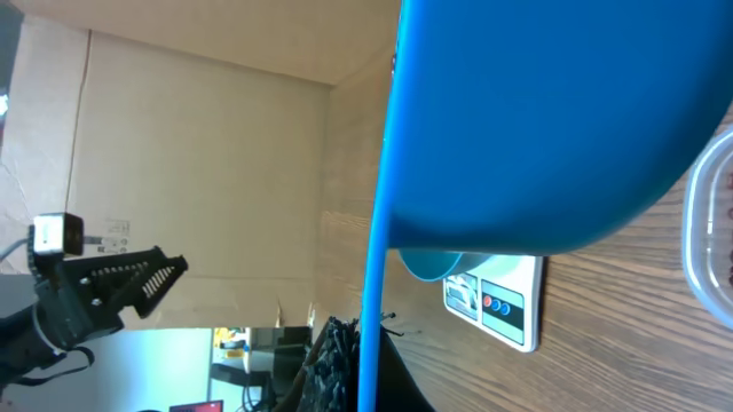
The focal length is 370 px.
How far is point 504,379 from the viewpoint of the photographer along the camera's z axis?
0.42 m

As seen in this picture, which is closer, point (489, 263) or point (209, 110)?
point (489, 263)

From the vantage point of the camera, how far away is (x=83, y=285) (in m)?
0.34

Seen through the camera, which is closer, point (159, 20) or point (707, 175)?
point (707, 175)

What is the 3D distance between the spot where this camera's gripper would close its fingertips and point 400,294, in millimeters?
584

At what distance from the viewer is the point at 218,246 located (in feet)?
3.53

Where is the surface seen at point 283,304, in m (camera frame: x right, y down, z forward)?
(-0.249, 0.316, 1.163)

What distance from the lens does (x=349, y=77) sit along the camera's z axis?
3.355 feet

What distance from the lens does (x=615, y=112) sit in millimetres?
73

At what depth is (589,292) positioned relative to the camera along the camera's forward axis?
1.091ft

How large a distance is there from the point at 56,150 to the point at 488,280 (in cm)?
105.2

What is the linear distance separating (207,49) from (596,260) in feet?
3.24

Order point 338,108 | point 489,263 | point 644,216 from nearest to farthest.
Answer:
point 644,216 → point 489,263 → point 338,108

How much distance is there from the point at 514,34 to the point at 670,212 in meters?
0.29

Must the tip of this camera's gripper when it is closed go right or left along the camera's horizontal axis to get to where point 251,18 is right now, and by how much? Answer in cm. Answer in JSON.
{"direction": "left", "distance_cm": 23.4}

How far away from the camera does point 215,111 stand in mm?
1052

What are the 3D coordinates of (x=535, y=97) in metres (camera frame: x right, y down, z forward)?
(0.034, -0.021, 0.072)

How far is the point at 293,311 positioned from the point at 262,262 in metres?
0.19

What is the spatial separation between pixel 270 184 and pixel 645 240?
980 mm

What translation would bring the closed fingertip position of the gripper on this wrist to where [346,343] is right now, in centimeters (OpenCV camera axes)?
(-0.3, -0.6, -1.8)

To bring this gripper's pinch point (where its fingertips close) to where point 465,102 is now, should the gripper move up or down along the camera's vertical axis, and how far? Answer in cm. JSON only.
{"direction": "up", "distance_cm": 5.5}

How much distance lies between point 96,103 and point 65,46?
0.15 metres

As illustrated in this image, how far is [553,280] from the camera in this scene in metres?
0.37

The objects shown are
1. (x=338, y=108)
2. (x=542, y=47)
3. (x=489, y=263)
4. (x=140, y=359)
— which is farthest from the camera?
(x=140, y=359)

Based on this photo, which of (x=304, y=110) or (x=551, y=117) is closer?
(x=551, y=117)

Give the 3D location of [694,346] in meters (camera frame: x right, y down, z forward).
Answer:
(0.232, 0.100, 0.258)

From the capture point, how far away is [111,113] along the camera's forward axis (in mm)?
954
